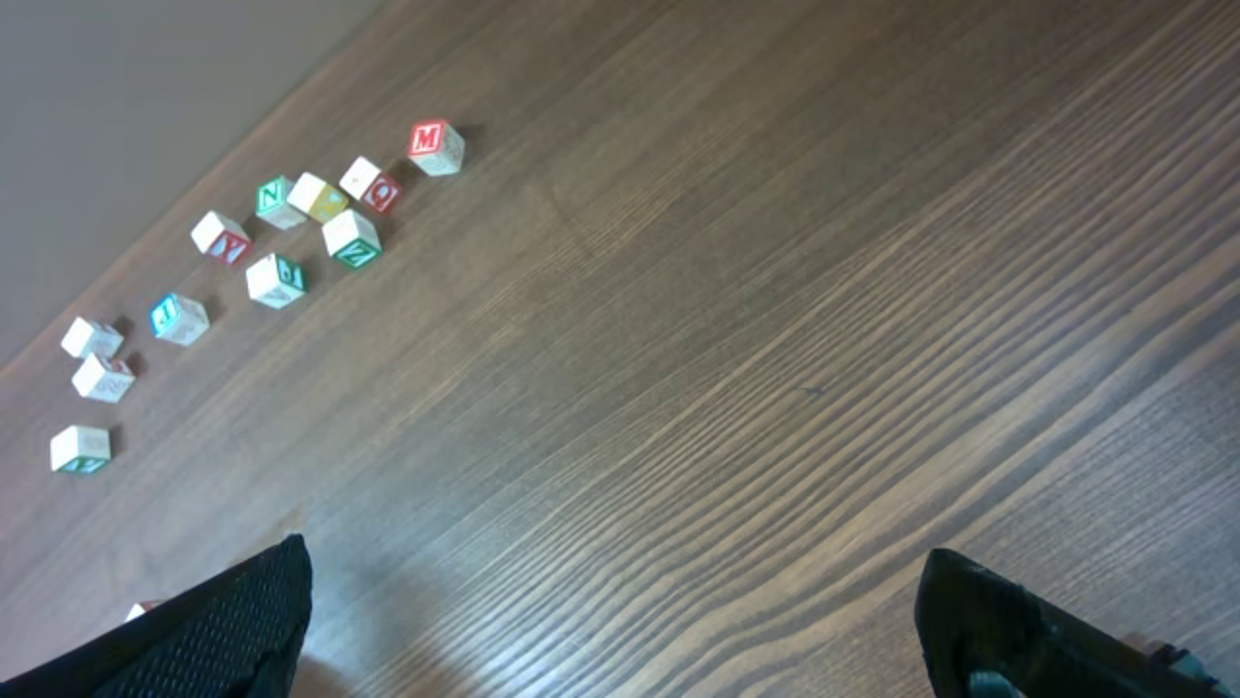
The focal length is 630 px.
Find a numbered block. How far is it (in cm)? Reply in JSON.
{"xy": [436, 144], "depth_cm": 48.4}
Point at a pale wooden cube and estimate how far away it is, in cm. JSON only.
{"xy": [92, 338], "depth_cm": 56.3}
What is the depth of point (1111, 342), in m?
0.33
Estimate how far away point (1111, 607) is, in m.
0.30
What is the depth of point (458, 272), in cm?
47.8
